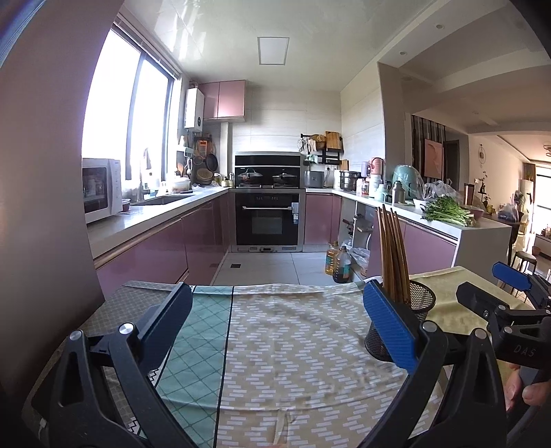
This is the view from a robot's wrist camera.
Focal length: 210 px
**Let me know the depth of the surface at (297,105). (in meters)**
Maybe 2.75 meters.

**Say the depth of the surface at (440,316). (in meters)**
0.29 meters or so.

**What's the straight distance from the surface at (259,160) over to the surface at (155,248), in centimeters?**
The distance is about 222 centimeters.

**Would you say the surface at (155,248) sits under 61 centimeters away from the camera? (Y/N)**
N

